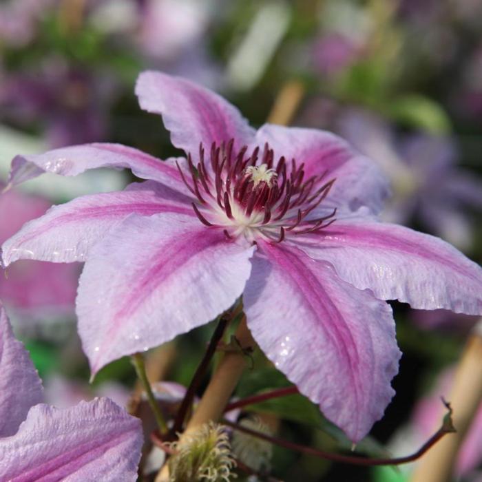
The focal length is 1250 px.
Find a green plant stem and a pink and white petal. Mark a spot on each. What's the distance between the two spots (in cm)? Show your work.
Green plant stem: at (148, 390), depth ~ 35.2 cm
Pink and white petal: at (323, 336), depth ~ 31.7 cm
Offset across the image ~ 5.0 cm
Depth offset = 35.2 - 31.7 = 3.5 cm
Distance = sqrt(offset across the image**2 + depth offset**2) = sqrt(5.0**2 + 3.5**2) = 6.1 cm
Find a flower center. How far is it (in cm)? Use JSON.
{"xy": [256, 193], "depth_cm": 36.5}
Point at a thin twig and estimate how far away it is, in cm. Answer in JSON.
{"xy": [354, 459], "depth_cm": 35.4}
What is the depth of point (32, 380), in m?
0.336
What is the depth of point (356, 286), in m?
0.339
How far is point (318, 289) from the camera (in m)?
0.333
